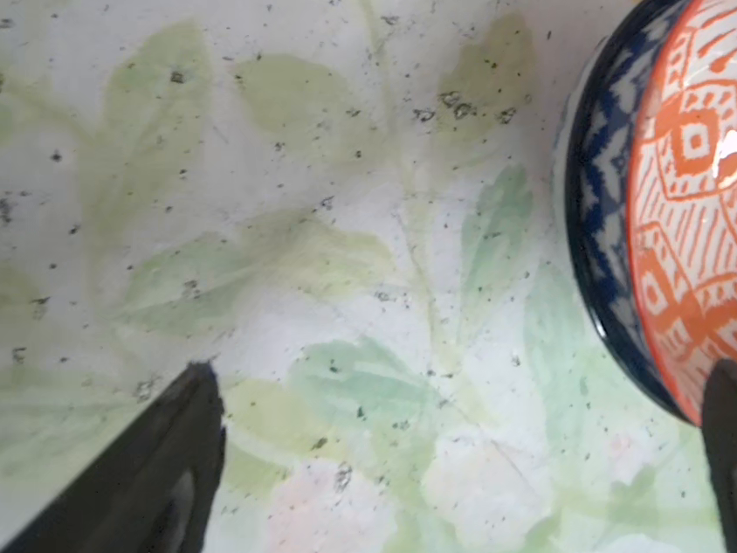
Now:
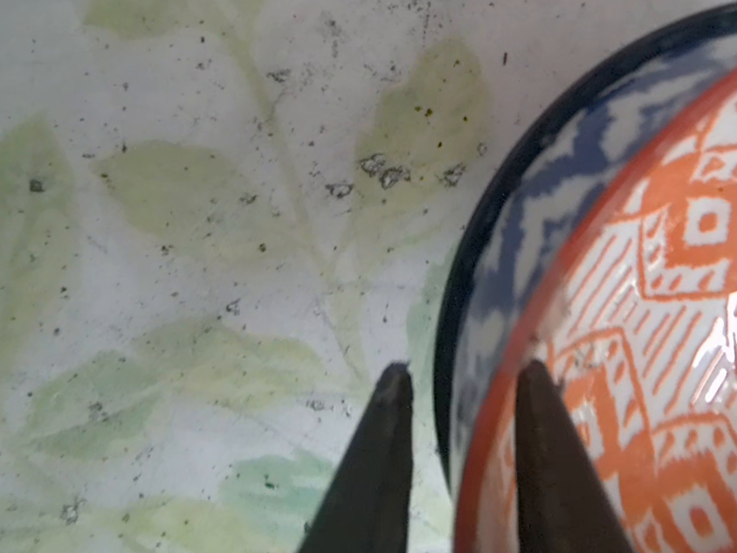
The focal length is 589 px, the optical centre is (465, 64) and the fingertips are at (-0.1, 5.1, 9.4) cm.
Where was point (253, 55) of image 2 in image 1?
[373, 1]
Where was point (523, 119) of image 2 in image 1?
[559, 81]
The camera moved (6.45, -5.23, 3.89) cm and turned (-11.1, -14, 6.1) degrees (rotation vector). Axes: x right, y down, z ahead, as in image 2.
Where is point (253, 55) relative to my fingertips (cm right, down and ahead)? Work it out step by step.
In image 1: (373, 1)
Lens distortion: small
Without the rotation = (373, 1) rotated by (11.1, 14, -6.1) degrees = (505, -115)
Shift in x = 505 − 253 = 252 px
Pixels from centre = 505 − 465 = 40 px
Depth = (focal length × move right − pixels from centre × move ahead) ÷ shift = (589 × 6.45 − 40 × 3.89) ÷ 252 = (3799.05 − 155.6) ÷ 252 = 3643.45 ÷ 252 = 14.5 cm
Right of the camera = (x − centre x) × depth ÷ focal length = (253 − 465) × 14.5 ÷ 589 = -5.2 cm
Down from the camera = (y − centre y) × depth ÷ focal length = (55 − 64) × 14.5 ÷ 589 = -0.2 cm
Offset = (right, down, depth) − fingertips = (-5.2, -0.2, 14.5) − (-0.1, 5.1, 9.4) = (-5.1, -5.3, 5.1) cm
If I closed now, would that point be between the fingertips? no
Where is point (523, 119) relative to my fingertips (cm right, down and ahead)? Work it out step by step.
In image 1: (559, 81)
Lens distortion: small
Without the rotation = (559, 81) rotated by (11.1, 14, -6.1) degrees = (714, -57)
Shift in x = 714 − 523 = 191 px
Pixels from centre = 714 − 465 = 249 px
Depth = (focal length × move right − pixels from centre × move ahead) ÷ shift = (589 × 6.45 − 249 × 3.89) ÷ 191 = (3799.05 − 968.61) ÷ 191 = 2830.44 ÷ 191 = 14.8 cm
Right of the camera = (x − centre x) × depth ÷ focal length = (523 − 465) × 14.8 ÷ 589 = 1.5 cm
Down from the camera = (y − centre y) × depth ÷ focal length = (119 − 64) × 14.8 ÷ 589 = 1.4 cm
Offset = (right, down, depth) − fingertips = (1.5, 1.4, 14.8) − (-0.1, 5.1, 9.4) = (1.6, -3.7, 5.4) cm
If I closed now, would that point be between the fingertips? no
